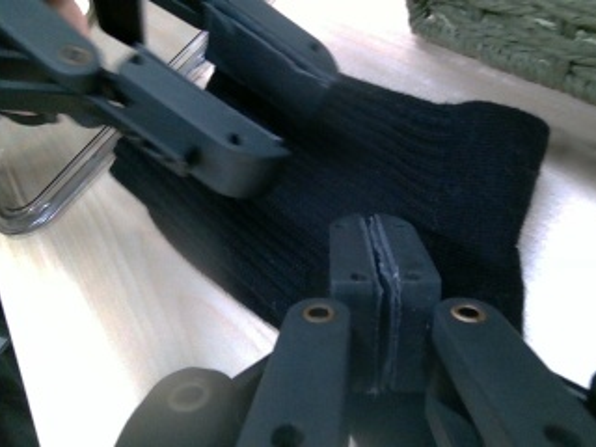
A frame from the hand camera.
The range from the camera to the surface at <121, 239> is 7.0 in.
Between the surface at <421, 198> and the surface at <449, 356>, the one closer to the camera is the surface at <449, 356>.
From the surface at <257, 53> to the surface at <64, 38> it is 1.7 in.
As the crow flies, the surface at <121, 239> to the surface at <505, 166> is 6.0 in.
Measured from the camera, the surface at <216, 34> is 4.5 in away.
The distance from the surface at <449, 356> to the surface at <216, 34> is 4.0 in.
